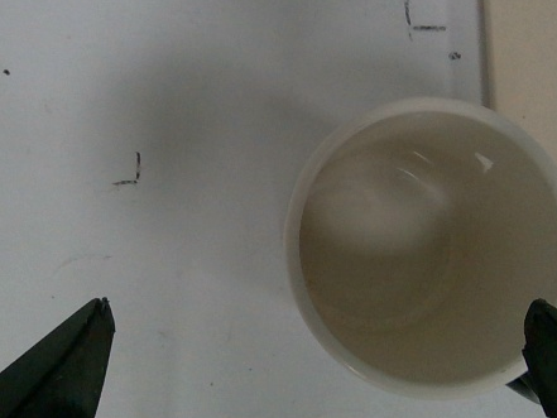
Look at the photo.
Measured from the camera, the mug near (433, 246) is 24 centimeters away.
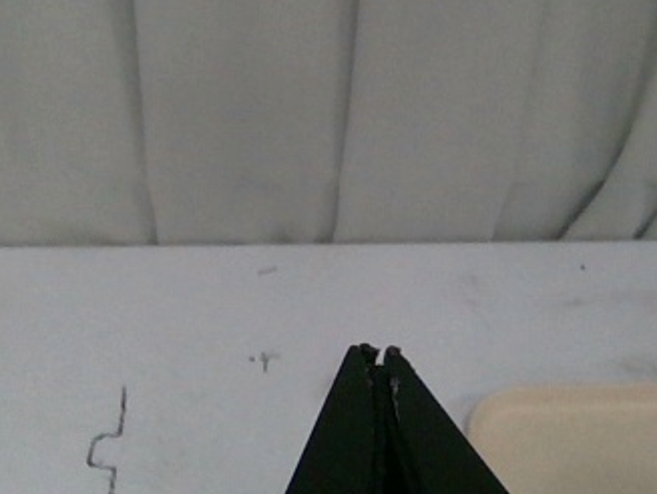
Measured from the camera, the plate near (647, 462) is 42 centimeters away.
